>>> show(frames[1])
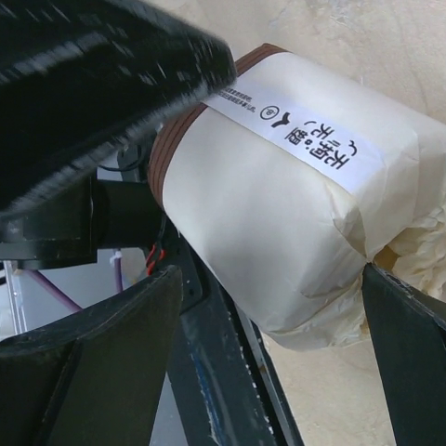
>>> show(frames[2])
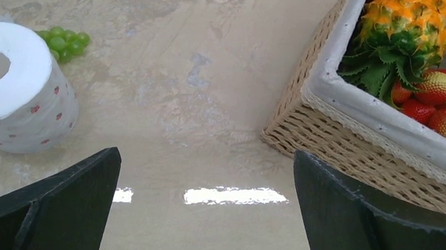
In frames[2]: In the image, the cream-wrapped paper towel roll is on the left.
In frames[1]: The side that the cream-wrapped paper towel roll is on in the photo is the right.
